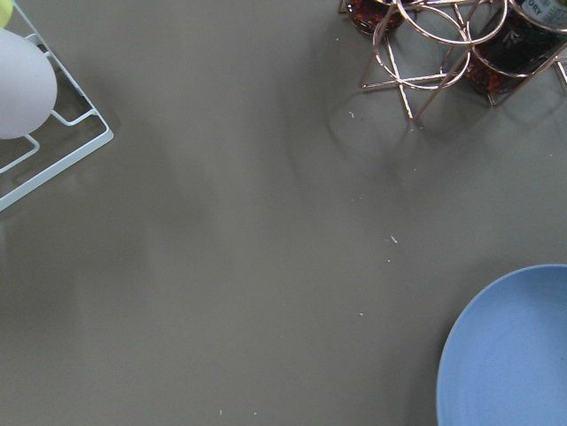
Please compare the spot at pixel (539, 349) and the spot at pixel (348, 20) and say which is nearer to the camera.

the spot at pixel (539, 349)

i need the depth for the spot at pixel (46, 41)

~40.1 centimeters

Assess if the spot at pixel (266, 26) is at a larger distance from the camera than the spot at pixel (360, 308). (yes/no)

yes

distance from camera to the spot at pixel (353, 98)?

~40.8 centimeters

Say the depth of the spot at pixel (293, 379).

~33.4 centimeters

